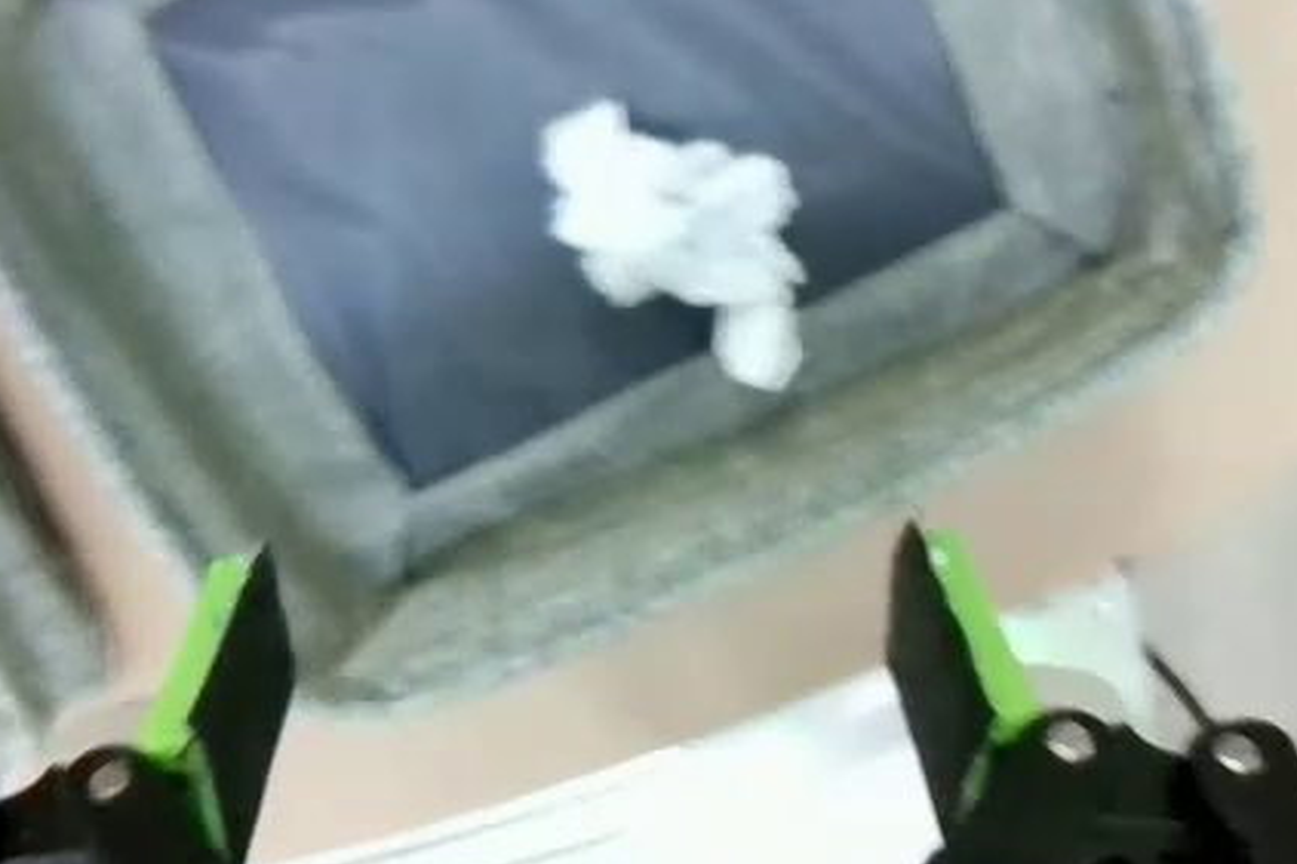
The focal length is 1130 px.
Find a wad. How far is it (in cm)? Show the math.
Location: (683, 229)
Endpoints: (542, 133), (793, 294)
Apparent span = sqrt((793 - 542)**2 + (294 - 133)**2) = 298 px
True span ~ 7.8 cm
Distance from the camera = focal length * true span / apparent span = 1130 * 7.8 / 298 = 29.6 cm
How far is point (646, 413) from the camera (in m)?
0.33
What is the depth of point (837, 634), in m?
0.35
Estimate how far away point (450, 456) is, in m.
0.34
